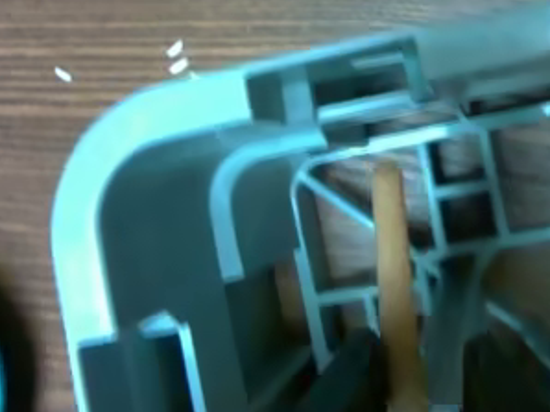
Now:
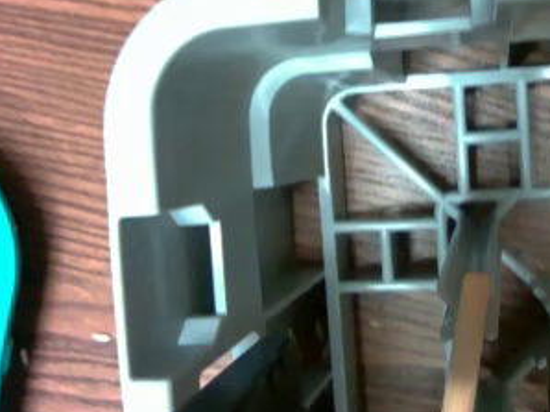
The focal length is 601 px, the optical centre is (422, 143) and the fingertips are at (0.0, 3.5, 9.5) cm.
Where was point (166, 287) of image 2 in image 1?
[142, 401]
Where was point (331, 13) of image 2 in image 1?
[271, 105]
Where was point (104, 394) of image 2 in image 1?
out of view
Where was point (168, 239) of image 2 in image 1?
[139, 352]
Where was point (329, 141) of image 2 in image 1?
[301, 213]
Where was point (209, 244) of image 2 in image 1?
[181, 351]
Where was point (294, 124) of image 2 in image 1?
[259, 207]
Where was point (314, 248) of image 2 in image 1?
[301, 322]
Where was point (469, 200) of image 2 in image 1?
[448, 255]
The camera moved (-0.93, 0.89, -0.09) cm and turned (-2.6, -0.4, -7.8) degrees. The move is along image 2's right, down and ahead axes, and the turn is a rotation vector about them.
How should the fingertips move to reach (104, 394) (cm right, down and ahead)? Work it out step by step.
Match in image 1: out of view, so can't triangulate
Estimated depth: about 21.8 cm
Right of the camera: about -11.7 cm
Down from the camera: about 9.2 cm
Offset = (right, down, depth) - fingertips = (-11.7, 9.2, 21.8) - (0.0, 3.5, 9.5) = (-11.7, 5.7, 12.3) cm
Between the fingers? no
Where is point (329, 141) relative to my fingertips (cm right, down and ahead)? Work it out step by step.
Match in image 1: (301, 213)
Lens distortion: small
With the camera's turn undone = (301, 213) rotated by (2.6, 0.4, 7.8) degrees = (299, 169)
Shift in x = 299 - 329 = -30 px
Pixels from centre = 299 - 422 = -123 px
Depth = (focal length * move right - pixels from centre * move ahead) / shift = (601 * (-0.93) - (-123) * (-0.09)) / (-30) = (-558.93 - 11.07) / (-30) = -570 / (-30) = 19.0 cm
Right of the camera = (x - centre x) * depth / focal length = (329 - 422) * 19.0 / 601 = -2.9 cm
Down from the camera = (y - centre y) * depth / focal length = (141 - 143) * 19.0 / 601 = -0.1 cm
Offset = (right, down, depth) - fingertips = (-2.9, -0.1, 19.0) - (0.0, 3.5, 9.5) = (-2.9, -3.6, 9.5) cm
Between the fingers? no
